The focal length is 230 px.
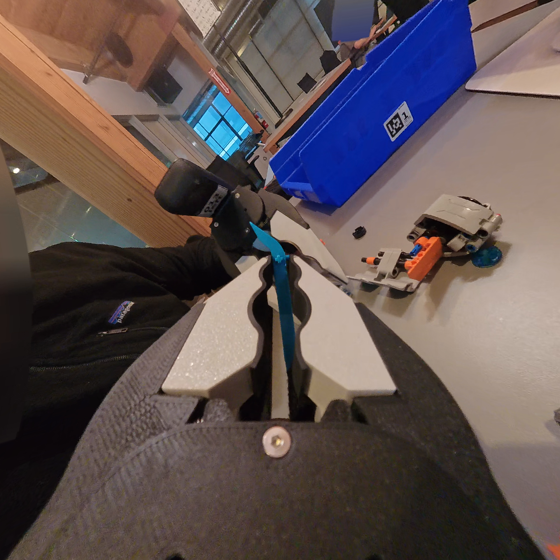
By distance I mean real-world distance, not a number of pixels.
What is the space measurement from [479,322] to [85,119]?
2.832 feet

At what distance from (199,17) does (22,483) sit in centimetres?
304.8

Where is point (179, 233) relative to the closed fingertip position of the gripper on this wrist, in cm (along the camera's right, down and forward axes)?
(-30.6, -12.6, 56.4)

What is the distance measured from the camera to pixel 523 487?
9.4 centimetres

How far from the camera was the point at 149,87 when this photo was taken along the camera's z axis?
178.70 inches

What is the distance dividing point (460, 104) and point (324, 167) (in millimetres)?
189

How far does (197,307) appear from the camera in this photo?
91 mm

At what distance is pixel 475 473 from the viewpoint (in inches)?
1.91

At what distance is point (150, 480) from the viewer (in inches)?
1.73

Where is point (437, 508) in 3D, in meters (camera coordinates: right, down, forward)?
(0.027, 0.040, 0.041)

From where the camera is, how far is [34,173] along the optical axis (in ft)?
8.92

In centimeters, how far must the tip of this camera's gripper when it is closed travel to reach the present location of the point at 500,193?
18.3

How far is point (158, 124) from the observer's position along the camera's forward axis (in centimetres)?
423.7

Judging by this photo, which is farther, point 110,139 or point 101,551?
point 110,139

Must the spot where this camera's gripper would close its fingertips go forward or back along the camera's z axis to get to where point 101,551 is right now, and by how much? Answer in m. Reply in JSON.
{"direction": "back", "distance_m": 0.116}

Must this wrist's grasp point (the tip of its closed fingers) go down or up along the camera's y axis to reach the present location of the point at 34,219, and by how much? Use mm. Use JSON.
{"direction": "up", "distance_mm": 628}

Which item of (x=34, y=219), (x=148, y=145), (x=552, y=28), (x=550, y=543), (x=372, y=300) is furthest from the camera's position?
(x=148, y=145)

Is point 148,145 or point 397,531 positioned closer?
point 397,531

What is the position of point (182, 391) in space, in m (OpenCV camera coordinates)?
(-0.026, 0.030, 0.063)

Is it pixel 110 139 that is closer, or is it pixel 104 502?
pixel 104 502

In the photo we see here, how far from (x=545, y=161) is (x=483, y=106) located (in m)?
0.15

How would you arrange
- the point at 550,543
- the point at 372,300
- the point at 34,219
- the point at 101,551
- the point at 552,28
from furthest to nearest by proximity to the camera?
1. the point at 34,219
2. the point at 552,28
3. the point at 372,300
4. the point at 550,543
5. the point at 101,551

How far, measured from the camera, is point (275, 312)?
1.010ft

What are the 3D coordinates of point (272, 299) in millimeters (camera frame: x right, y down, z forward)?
(-8, 20, 239)

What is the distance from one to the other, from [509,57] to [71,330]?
2.004 feet

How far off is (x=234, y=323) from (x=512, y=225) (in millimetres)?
200

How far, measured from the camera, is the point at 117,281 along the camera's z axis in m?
0.33
